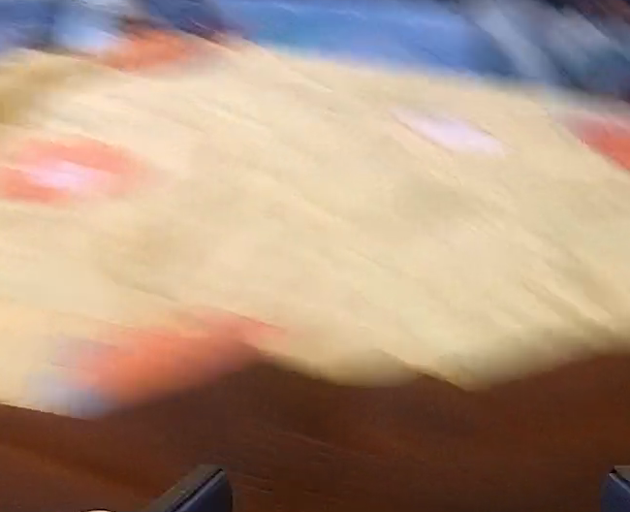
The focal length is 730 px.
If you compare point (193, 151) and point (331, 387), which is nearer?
point (331, 387)

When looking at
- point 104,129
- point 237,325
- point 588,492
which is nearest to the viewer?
point 588,492

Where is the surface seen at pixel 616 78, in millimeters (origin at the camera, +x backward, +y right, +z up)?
(-1854, 819, 506)

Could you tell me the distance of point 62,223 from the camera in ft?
1.190

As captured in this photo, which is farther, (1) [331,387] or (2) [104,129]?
(2) [104,129]

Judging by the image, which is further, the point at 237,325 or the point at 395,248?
the point at 395,248

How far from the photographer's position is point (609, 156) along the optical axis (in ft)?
1.622

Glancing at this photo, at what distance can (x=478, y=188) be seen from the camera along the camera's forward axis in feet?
1.375

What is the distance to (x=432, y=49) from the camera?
0.846m

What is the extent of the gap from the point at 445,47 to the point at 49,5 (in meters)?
0.528

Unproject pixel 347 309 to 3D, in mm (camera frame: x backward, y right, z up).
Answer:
(-300, 13, -22)

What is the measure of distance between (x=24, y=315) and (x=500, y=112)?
1.345 ft

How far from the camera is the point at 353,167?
1.435 ft

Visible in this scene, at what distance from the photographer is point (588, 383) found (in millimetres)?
251

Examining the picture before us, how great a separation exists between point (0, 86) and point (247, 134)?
0.197 meters

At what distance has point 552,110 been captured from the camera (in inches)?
23.09

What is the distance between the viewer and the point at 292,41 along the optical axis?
87.6 cm

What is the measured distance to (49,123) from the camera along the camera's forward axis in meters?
0.487

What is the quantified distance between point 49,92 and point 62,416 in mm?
369

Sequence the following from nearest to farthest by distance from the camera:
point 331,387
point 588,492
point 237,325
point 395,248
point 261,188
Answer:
point 588,492 → point 331,387 → point 237,325 → point 395,248 → point 261,188

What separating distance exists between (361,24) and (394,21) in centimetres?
4.2

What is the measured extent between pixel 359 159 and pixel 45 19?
0.622 meters

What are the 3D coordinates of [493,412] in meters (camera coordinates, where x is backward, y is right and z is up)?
(-0.240, 0.061, -0.053)
